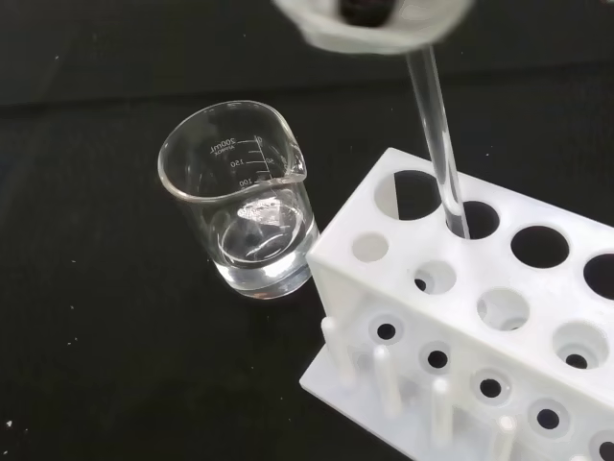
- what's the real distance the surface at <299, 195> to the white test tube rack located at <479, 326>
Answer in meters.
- About 0.121 m, straight-line.
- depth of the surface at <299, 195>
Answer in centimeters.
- Looks like 30.5 cm.
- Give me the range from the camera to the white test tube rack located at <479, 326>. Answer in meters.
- Around 0.221 m.
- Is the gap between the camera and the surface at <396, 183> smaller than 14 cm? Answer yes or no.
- No
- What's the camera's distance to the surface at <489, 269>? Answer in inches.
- Its depth is about 9.2 in.
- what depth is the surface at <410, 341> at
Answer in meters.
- About 0.313 m.
